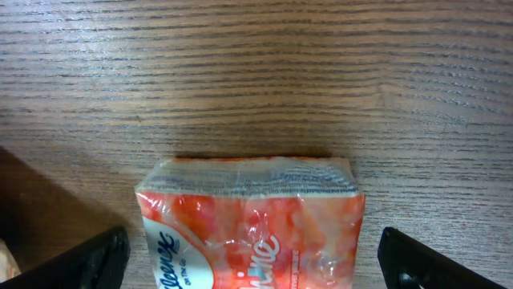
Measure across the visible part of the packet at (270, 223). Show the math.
True size ≈ 6.8 cm
Edge pixels: (143, 223), (361, 223)
Apparent size = 361 − 143 = 218 px
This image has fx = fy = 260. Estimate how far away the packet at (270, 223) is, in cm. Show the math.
Distance from the camera = focal length × true size / apparent size = 260 × 6.8 / 218 = 8.1 cm
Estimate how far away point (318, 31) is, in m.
0.09
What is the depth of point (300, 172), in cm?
8.9
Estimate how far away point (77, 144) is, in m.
0.11
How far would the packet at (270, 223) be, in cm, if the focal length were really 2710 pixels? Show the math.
Distance from the camera = focal length × true size / apparent size = 2710 × 6.8 / 218 = 84.5 cm
